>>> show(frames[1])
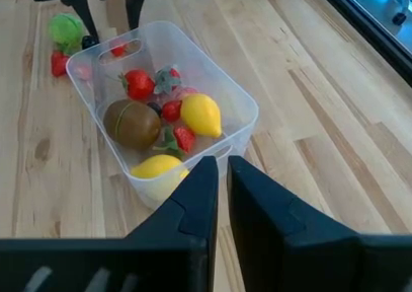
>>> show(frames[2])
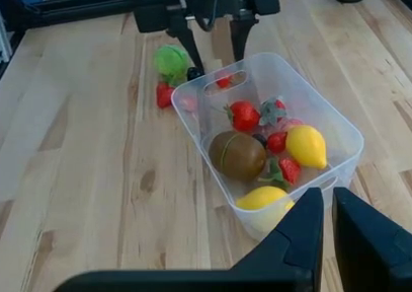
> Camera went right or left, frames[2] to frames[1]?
right
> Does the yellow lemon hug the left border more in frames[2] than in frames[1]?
no
